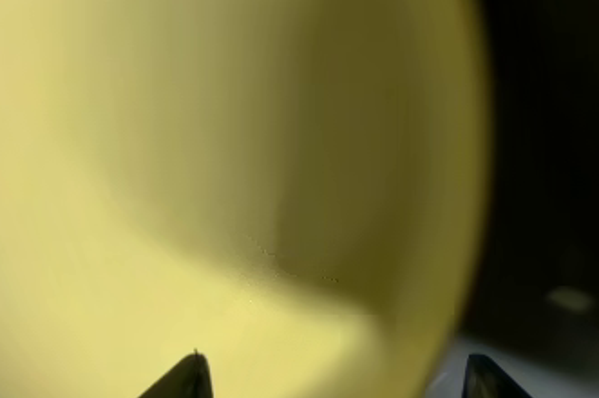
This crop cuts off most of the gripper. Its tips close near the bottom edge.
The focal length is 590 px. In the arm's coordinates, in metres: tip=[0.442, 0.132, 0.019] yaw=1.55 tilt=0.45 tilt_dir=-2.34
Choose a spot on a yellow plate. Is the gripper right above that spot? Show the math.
Yellow plate: pixel (123, 102)
Where the gripper would land: (373, 334)
Error right in the picture ~ -0.059 m
Error up in the picture ~ 0.046 m
Picture right, in the arm's axes = (cos(yaw), sin(yaw)) = (cos(1.55), sin(1.55)) = (0.021, 1.000)
Picture up, in the arm's axes = (-sin(yaw), cos(yaw)) = (-1.000, 0.021)
Move = error right * picture right + error up * picture up = -0.059 * (0.021, 1.000) + 0.046 * (-1.000, 0.021) = (-0.047, -0.058) m
New position = tip + move = (0.442, 0.132) + (-0.047, -0.058) = (0.395, 0.074) m
Distance to move = sqrt((-0.047)**2 + (-0.058)**2) = 0.075 m
Lined up (within 0.02 m)? 0.075 >= 0.02, so no
